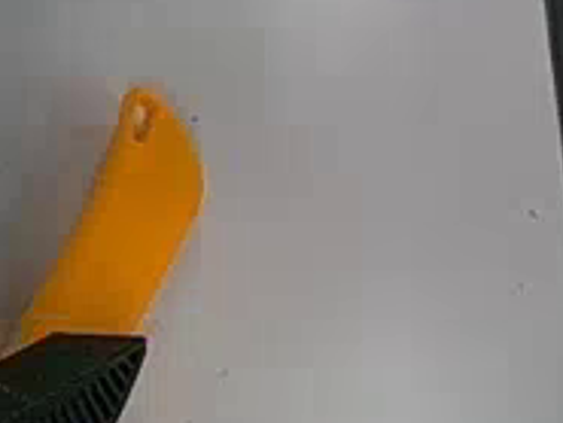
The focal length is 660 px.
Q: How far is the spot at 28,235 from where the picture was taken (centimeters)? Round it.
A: Roughly 21 centimeters.
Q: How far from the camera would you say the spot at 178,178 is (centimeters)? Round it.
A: Roughly 22 centimeters from the viewpoint.
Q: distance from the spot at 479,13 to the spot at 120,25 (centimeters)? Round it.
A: 19 centimeters or so.
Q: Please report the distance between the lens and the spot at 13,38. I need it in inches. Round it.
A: Approximately 8 inches.
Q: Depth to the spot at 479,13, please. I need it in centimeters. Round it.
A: Maybe 33 centimeters.
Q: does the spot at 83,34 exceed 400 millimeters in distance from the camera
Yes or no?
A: No.
